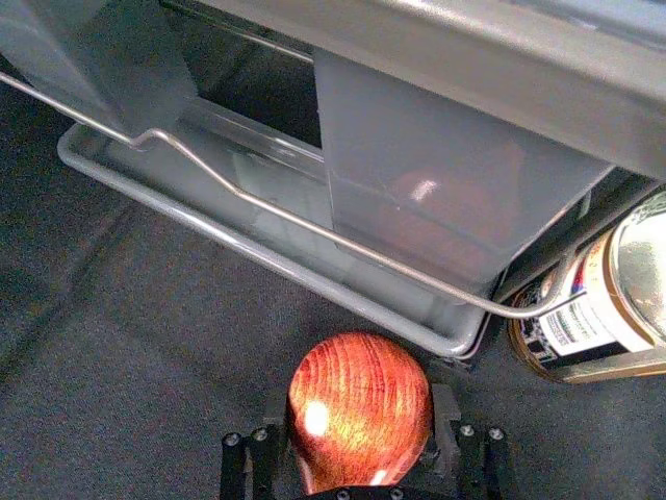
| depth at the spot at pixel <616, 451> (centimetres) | 17.9 |
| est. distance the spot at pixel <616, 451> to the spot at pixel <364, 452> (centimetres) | 11.7 |
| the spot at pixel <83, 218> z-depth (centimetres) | 22.3 |
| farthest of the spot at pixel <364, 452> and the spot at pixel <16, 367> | spot at pixel <16, 367> |
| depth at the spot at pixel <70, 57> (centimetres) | 13.8 |
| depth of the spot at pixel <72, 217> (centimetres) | 22.4 |
